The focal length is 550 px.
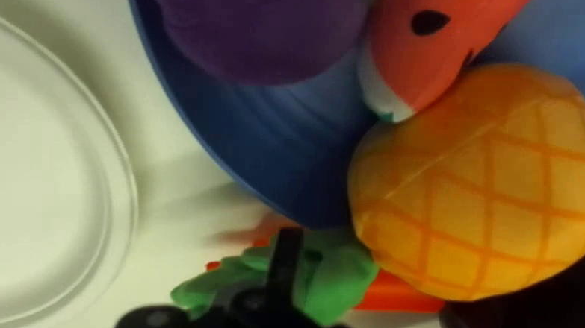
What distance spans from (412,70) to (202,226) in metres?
0.137

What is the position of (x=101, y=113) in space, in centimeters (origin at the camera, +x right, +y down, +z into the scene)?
(-7.7, -2.0, 23.3)

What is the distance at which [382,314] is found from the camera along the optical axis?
0.304 meters

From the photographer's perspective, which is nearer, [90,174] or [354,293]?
[354,293]

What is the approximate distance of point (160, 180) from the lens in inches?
10.30

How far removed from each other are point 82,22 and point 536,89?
0.176 meters

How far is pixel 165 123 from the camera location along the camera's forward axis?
0.815 feet

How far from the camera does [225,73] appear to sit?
182mm

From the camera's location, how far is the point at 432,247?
0.190 meters

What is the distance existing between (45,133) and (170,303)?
108mm

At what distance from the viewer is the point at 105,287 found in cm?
28.5

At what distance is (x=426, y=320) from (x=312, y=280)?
0.130 metres

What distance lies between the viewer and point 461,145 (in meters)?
0.187

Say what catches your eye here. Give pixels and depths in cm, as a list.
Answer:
- pineapple [486, 183]: 18.3 cm

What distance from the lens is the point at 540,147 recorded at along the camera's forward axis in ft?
0.596

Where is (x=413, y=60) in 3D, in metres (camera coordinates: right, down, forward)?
(0.042, -0.036, 0.186)

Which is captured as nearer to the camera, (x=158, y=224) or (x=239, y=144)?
(x=239, y=144)
